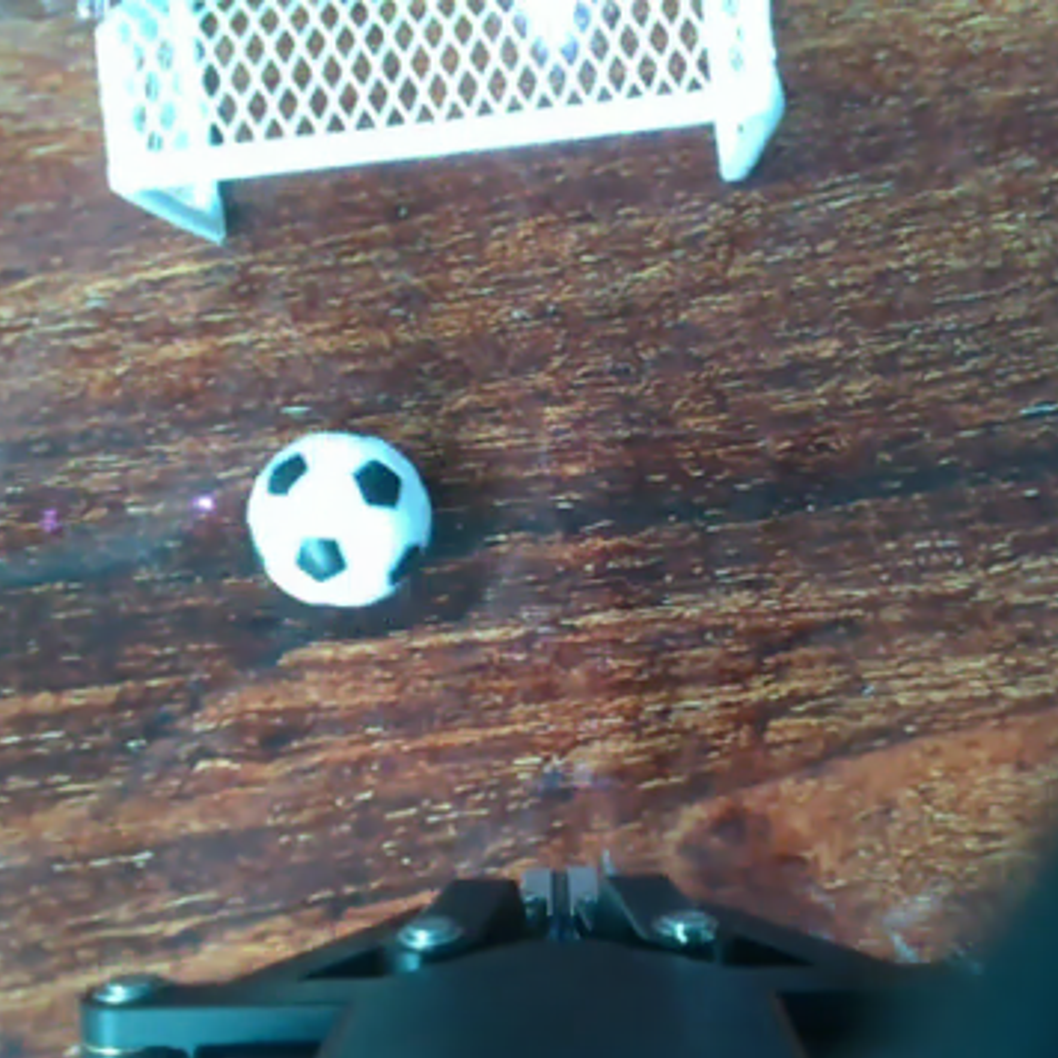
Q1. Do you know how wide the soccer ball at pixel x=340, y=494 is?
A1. 3.5 cm.

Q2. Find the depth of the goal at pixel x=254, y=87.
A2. 28.1 cm.

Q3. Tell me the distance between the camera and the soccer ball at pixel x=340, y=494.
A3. 25.4 cm.

